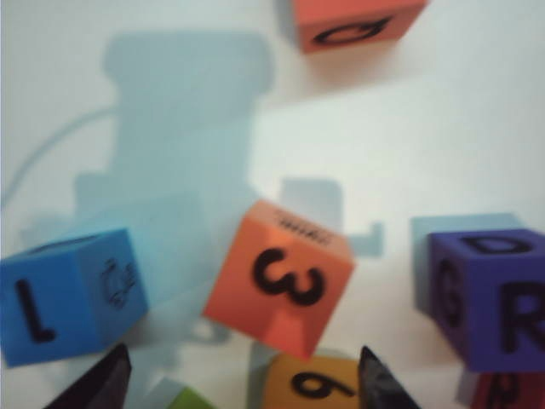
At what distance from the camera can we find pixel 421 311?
0.210 meters

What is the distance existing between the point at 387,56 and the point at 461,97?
0.042 m

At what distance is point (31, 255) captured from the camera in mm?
181

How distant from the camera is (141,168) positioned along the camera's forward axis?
212mm

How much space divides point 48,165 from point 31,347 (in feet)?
0.317

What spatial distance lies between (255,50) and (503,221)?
155 mm

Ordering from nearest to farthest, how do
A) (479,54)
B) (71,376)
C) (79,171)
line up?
(479,54)
(79,171)
(71,376)

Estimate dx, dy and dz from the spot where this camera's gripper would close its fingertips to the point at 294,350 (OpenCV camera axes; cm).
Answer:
(1.5, 2.4, 7.1)

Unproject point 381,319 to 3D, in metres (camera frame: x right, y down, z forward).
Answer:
(0.056, 0.063, 0.213)

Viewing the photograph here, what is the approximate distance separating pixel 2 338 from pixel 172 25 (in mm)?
172

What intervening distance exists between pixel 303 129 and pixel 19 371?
0.746ft

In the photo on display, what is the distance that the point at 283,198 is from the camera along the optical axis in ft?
0.681

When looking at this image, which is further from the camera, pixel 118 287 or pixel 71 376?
pixel 71 376

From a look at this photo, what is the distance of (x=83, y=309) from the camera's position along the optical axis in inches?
6.77

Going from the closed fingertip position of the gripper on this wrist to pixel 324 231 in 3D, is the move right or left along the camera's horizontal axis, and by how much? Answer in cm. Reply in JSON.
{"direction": "right", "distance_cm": 3.2}

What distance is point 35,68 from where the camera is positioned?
0.687ft

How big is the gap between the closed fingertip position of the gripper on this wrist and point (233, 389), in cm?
15.1

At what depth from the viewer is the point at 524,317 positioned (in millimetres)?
155

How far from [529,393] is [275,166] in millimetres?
156

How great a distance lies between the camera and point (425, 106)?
195 millimetres

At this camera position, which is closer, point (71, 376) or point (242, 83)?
point (242, 83)

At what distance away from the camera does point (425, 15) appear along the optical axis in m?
0.189

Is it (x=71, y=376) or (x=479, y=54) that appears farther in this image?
(x=71, y=376)

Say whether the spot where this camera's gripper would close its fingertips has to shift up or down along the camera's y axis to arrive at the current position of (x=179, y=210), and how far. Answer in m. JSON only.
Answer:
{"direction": "up", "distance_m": 0.035}

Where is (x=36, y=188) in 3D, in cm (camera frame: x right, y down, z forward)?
(-13.7, -1.0, 21.9)

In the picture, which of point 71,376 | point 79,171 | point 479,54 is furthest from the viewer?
point 71,376

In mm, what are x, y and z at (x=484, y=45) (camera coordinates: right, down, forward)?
(99, -78, 188)
